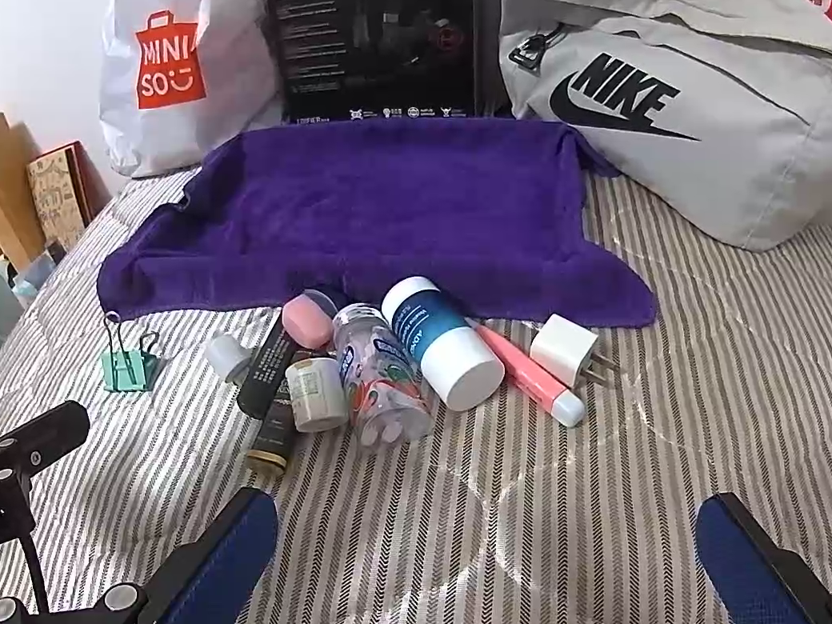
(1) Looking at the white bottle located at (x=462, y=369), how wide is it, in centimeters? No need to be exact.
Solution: Around 3 cm
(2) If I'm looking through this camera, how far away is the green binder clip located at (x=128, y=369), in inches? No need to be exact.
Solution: Around 10 in
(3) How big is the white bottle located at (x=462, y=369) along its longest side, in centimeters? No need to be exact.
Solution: Around 8 cm
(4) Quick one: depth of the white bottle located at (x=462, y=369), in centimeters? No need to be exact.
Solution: Around 24 cm
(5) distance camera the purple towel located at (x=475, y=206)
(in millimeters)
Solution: Around 369 mm
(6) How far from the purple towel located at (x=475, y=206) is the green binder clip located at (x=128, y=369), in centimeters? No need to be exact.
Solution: Around 28 cm
